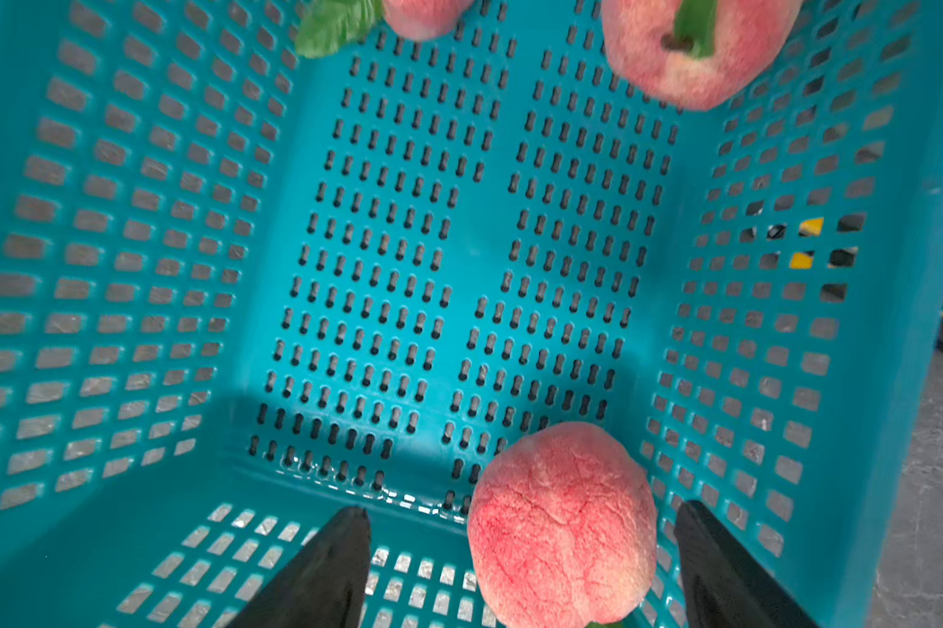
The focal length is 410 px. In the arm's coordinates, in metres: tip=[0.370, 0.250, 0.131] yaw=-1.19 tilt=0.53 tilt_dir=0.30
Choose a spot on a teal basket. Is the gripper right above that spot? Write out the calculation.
Teal basket: at (132, 270)
Spot straight below the gripper: (515, 456)
Error right in the image ≈ -0.139 m
Error up in the image ≈ 0.064 m
Image right, in the arm's axes = (cos(yaw), sin(yaw)) = (cos(-1.19), sin(-1.19)) = (0.372, -0.928)
Image up, in the arm's axes = (-sin(yaw), cos(yaw)) = (0.928, 0.372)
Move = error right · image right + error up · image up = -0.139 · (0.372, -0.928) + 0.064 · (0.928, 0.372) = (0.008, 0.153) m
Goal = tip + move = (0.370, 0.250) + (0.008, 0.153) = (0.378, 0.403) m
Distance to move = √(0.008² + 0.153²) = 0.153 m
Lined up (within 0.02 m)? 0.153 ≥ 0.02, so no
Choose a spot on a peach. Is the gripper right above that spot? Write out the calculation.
Peach: at (561, 537)
Spot straight below the gripper: (515, 456)
Error right in the image ≈ 0.016 m
Error up in the image ≈ -0.022 m
Image right, in the arm's axes = (cos(yaw), sin(yaw)) = (cos(-1.19), sin(-1.19)) = (0.372, -0.928)
Image up, in the arm's axes = (-sin(yaw), cos(yaw)) = (0.928, 0.372)
Move = error right · image right + error up · image up = 0.016 · (0.372, -0.928) + (-0.022) · (0.928, 0.372) = (-0.014, -0.023) m
Goal = tip + move = (0.370, 0.250) + (-0.014, -0.023) = (0.356, 0.227) m
Distance to move = √((-0.014)² + (-0.023)²) = 0.027 m
Lined up (within 0.02 m)? 0.027 ≥ 0.02, so no
